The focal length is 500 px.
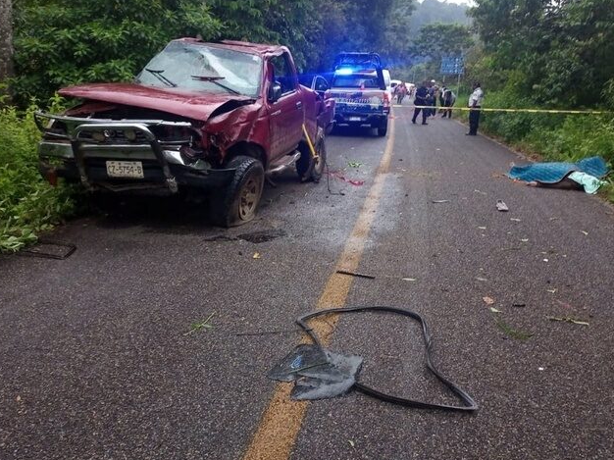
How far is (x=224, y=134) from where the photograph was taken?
4.87 meters

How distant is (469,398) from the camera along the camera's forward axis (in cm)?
249

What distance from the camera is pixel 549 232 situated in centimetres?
545

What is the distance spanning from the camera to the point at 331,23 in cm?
2292

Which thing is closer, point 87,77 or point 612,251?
point 612,251

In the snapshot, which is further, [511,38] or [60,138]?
[511,38]

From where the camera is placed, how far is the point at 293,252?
15.2 ft

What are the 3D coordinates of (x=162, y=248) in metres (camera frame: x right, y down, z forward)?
(-1.33, 0.17, 4.62)

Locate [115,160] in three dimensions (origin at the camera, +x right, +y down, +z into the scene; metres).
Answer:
(-1.77, -0.64, 4.63)

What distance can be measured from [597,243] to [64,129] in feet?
18.5

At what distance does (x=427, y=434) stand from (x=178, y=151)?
10.8ft

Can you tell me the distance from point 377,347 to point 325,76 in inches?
619

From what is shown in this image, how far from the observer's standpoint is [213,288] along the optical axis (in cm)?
378

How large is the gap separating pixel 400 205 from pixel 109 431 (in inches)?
196

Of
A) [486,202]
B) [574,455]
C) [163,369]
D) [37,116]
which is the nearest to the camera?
[574,455]

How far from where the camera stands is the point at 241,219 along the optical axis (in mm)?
5451

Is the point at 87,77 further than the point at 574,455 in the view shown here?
Yes

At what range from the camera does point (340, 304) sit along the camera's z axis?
354 cm

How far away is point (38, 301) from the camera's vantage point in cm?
352

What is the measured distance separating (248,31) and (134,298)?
1183 centimetres

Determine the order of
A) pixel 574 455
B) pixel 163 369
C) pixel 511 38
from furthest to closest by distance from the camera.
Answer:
pixel 511 38 > pixel 163 369 > pixel 574 455

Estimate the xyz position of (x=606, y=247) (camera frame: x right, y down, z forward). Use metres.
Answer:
(3.08, 0.18, 5.03)

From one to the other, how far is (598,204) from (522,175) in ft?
5.77
